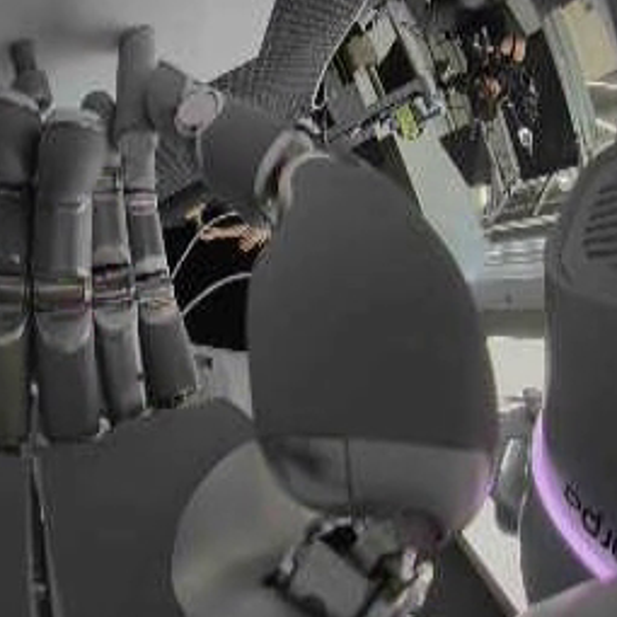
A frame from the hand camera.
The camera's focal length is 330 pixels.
In terms of distance to the camera, which is greater: pixel <325, 47> or pixel <243, 18>? Format: JSON
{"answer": "pixel <325, 47>"}
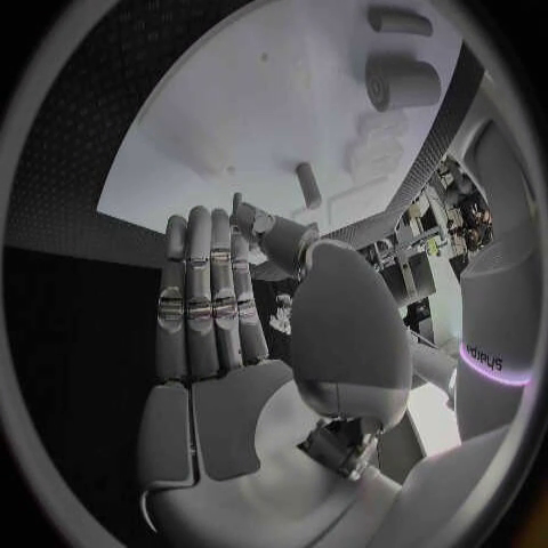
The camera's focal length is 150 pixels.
In terms of distance to the camera, which is greater: pixel <174, 128> or pixel <337, 190>? Format: JSON
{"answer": "pixel <337, 190>"}
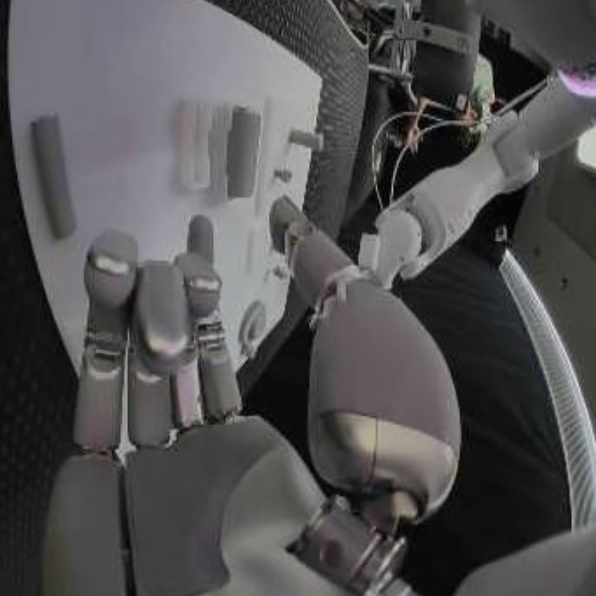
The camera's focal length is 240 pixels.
In terms of distance to the camera, which is greater: pixel <90, 200> or pixel <364, 51>? Format: JSON
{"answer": "pixel <364, 51>"}
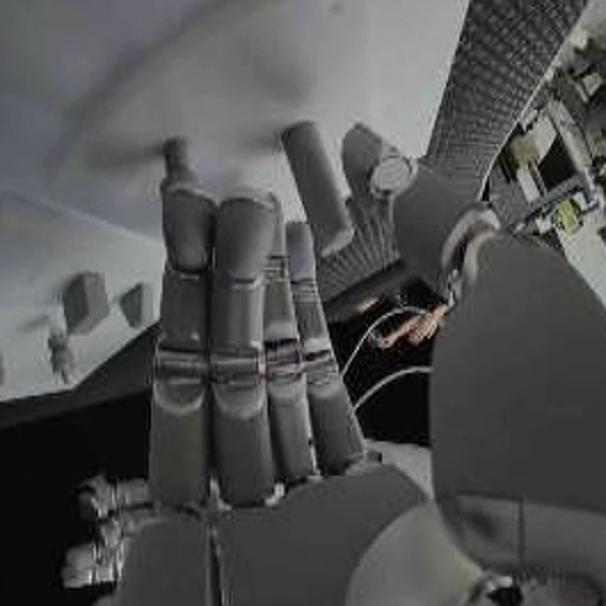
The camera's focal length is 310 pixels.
In terms of distance to the camera, which is greater: pixel <303, 67> or pixel <373, 243>? Format: JSON
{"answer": "pixel <373, 243>"}
